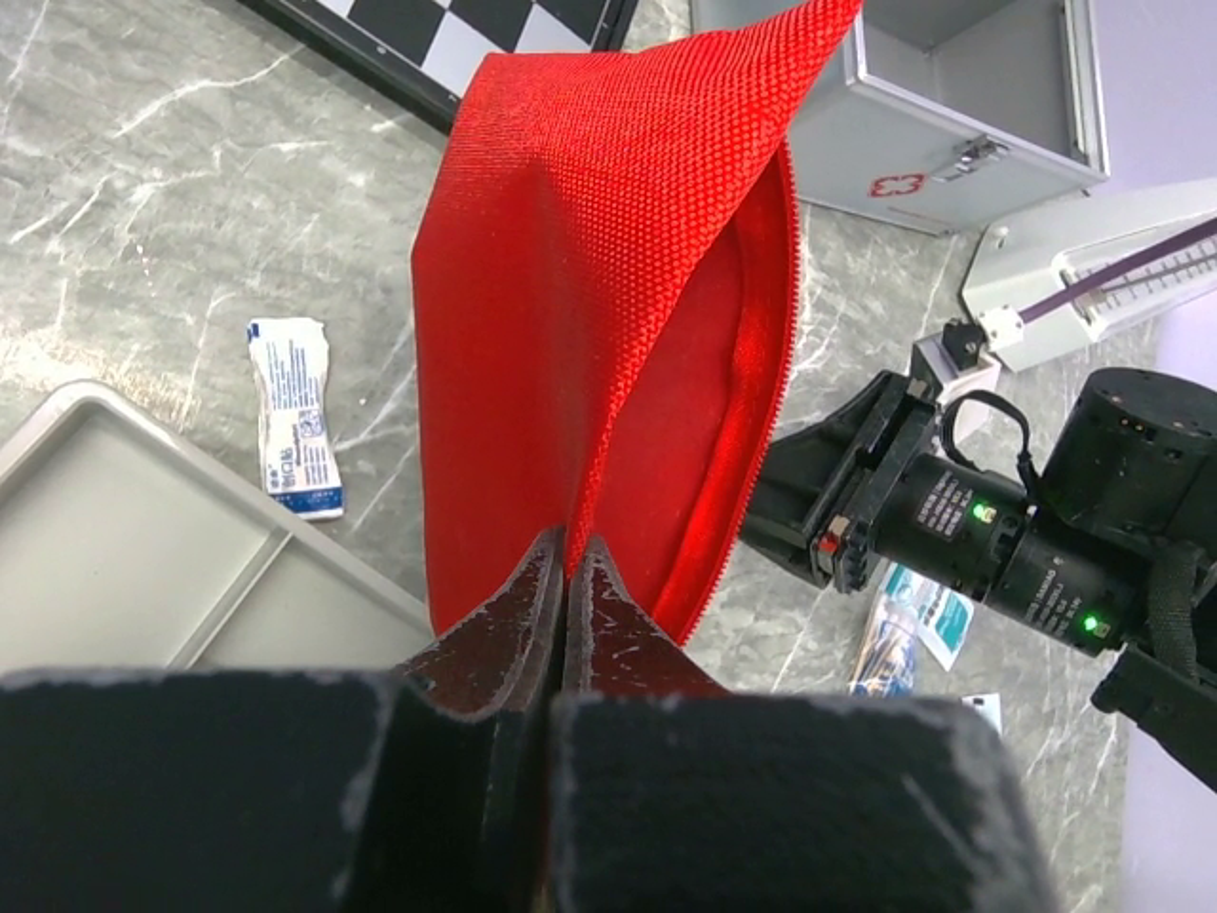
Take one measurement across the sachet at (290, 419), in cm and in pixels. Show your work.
True size ≈ 2.5 cm
Opposite edges: (259, 422), (323, 416)
Size in the image = √((323 − 259)² + (422 − 416)²) = 64 px
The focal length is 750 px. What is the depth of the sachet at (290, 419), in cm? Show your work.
Depth = focal length × true size / size in the image = 750 × 2.5 / 64 = 29.3 cm
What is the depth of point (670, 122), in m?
0.12
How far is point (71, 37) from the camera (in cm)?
28.0
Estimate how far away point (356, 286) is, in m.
0.33
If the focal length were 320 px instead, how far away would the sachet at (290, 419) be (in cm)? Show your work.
Depth = focal length × true size / size in the image = 320 × 2.5 / 64 = 12.5 cm
